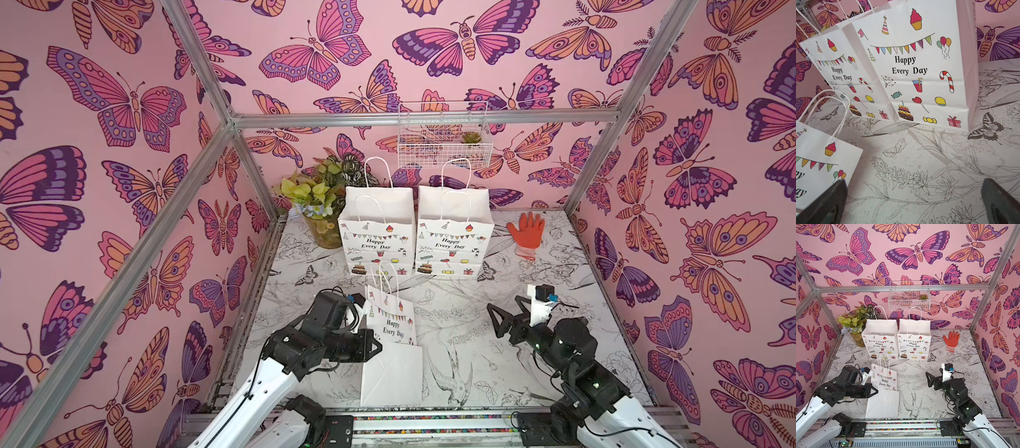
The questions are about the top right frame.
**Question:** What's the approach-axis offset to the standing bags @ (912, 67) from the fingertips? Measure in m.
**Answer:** About 0.221 m, forward only.

